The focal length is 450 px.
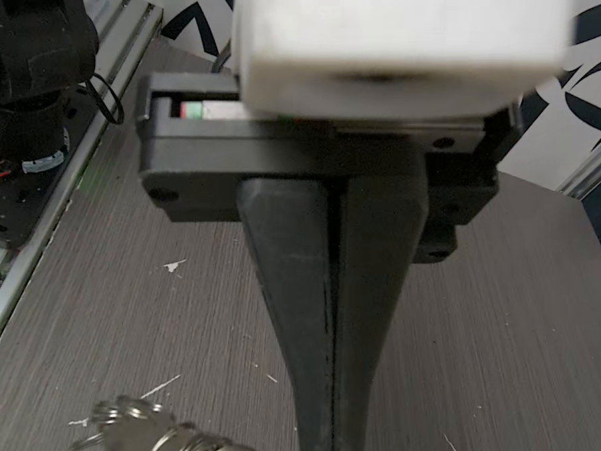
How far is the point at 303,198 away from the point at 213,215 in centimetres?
4.1

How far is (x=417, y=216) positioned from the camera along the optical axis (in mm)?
108

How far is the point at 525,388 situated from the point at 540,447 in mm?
57

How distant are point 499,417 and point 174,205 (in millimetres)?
419

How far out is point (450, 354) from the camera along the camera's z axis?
45.0cm

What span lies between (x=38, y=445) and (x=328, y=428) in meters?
0.267

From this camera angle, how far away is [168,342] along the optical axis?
0.360m

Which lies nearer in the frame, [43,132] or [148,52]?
[43,132]

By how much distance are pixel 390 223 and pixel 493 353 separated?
43.2cm

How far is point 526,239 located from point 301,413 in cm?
61.3

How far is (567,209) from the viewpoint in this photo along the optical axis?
2.372ft

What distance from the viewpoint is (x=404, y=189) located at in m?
0.108

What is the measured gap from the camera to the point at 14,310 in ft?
1.100

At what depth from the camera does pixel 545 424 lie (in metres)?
0.437

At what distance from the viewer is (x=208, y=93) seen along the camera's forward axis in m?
0.118

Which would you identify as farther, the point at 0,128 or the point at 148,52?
the point at 148,52

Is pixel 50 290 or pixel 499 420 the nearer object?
pixel 50 290

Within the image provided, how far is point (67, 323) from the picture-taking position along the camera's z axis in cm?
34.3

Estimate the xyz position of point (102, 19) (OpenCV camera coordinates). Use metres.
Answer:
(-0.245, -0.236, 0.586)

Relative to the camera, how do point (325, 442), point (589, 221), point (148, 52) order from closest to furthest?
point (325, 442) < point (148, 52) < point (589, 221)

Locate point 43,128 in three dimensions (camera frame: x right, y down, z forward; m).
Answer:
(-0.209, -0.073, 0.381)

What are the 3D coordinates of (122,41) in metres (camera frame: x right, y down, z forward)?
(-0.218, -0.208, 0.575)

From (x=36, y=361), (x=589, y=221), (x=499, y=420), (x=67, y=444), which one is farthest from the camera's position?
(x=589, y=221)
